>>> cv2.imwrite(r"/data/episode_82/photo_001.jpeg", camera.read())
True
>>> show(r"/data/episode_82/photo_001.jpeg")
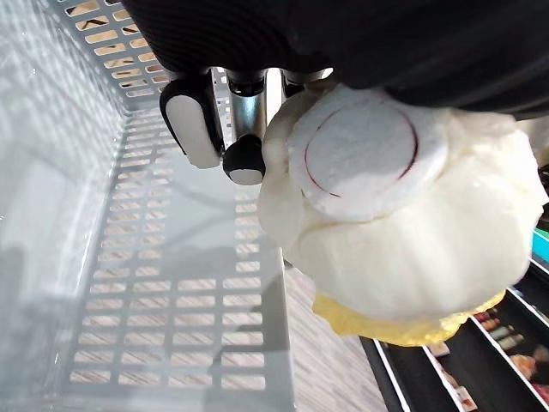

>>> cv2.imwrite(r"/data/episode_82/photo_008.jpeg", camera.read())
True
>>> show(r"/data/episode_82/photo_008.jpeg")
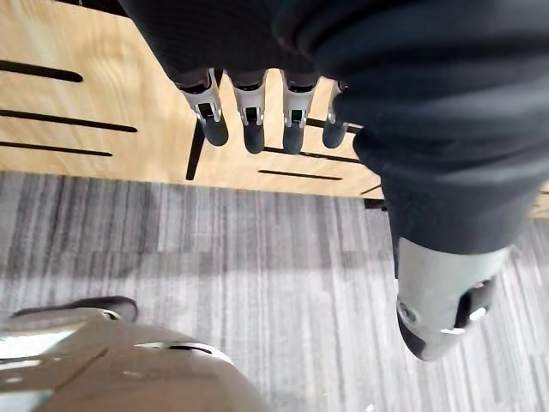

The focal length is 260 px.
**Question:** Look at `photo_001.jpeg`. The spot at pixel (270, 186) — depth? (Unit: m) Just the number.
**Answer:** 0.092

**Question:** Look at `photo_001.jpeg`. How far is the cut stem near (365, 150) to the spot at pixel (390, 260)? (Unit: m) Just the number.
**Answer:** 0.029

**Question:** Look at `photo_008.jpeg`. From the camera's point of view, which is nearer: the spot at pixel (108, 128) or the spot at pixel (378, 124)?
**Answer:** spot at pixel (378, 124)

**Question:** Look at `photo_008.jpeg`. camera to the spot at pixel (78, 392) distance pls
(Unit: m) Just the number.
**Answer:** 0.168

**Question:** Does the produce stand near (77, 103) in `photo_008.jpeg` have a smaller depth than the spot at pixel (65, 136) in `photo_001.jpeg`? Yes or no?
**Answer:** no

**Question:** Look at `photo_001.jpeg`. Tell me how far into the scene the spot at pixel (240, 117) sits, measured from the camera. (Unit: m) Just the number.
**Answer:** 0.113

